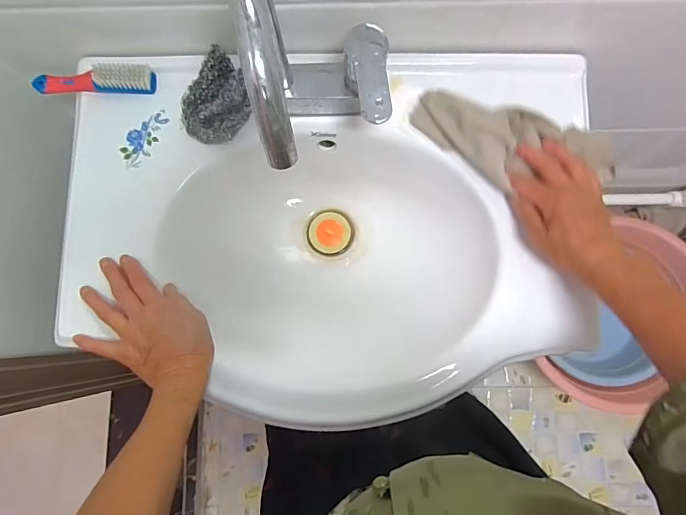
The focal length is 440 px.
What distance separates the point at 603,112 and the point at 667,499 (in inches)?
45.60

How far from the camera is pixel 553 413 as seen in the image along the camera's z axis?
1.15 m

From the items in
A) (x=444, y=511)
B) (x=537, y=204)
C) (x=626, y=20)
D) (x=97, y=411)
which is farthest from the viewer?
(x=97, y=411)

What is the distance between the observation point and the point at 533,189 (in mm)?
471

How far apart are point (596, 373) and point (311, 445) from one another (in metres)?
0.76

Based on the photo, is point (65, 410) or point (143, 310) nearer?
point (143, 310)

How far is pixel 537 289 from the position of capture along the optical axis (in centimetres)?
49.2

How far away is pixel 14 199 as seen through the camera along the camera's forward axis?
600mm

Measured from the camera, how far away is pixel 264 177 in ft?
1.92

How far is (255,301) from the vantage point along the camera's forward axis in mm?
588

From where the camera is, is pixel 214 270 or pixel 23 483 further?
pixel 23 483

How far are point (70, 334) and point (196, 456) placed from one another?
784 millimetres

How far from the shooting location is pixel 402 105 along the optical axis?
51.8 cm

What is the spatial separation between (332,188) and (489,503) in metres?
0.44

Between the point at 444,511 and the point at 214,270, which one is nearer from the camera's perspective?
the point at 444,511

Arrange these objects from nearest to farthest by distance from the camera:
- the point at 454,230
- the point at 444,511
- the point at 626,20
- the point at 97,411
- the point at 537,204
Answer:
the point at 444,511
the point at 537,204
the point at 454,230
the point at 626,20
the point at 97,411

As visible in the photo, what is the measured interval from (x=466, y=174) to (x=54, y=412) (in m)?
1.11

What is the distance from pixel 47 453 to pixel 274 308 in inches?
34.41

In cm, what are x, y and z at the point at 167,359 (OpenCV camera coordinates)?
(-17.7, 10.3, 44.4)

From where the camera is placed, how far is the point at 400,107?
1.696ft

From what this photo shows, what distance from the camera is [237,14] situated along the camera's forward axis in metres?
0.27

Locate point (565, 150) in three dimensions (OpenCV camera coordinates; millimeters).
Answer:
(244, -117, 484)

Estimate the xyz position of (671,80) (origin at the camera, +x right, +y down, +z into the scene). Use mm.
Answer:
(778, -418, 1045)
